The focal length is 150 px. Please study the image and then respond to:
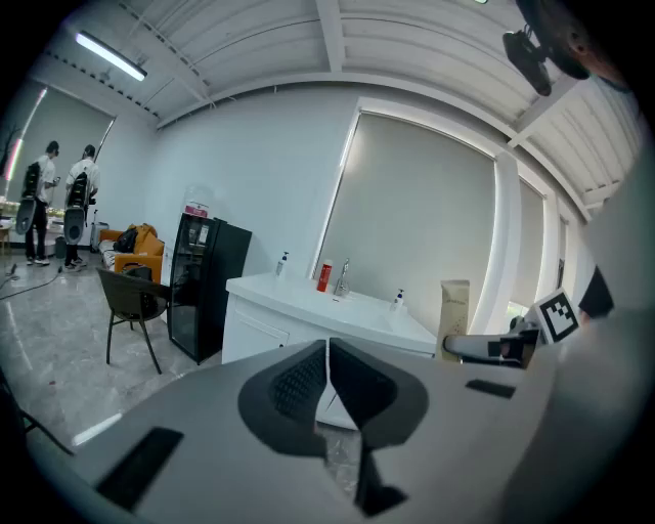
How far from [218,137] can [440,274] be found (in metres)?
2.701

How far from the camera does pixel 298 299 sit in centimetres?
70.8

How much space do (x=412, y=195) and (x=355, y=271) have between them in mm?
842

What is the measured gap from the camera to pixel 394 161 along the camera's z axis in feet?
3.985

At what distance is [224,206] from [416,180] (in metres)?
1.752

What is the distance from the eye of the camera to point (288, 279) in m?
1.085

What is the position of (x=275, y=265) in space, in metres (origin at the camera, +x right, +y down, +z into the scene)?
(-0.400, 0.021, 1.145)

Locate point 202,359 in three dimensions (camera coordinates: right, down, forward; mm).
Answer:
(-959, 739, 866)

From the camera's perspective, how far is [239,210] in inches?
46.65

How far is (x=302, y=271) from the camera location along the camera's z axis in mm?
1120

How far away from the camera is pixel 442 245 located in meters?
1.163

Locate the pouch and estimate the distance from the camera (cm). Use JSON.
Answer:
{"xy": [452, 315], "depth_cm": 18.4}

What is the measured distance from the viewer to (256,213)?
45.87 inches

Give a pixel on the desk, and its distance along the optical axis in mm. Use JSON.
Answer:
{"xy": [306, 302], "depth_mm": 705}

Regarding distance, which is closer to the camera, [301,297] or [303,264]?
[301,297]

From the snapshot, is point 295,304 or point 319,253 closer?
point 295,304

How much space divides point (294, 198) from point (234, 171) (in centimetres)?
71.8

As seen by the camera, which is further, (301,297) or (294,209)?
(294,209)

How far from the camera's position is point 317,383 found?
0.296ft
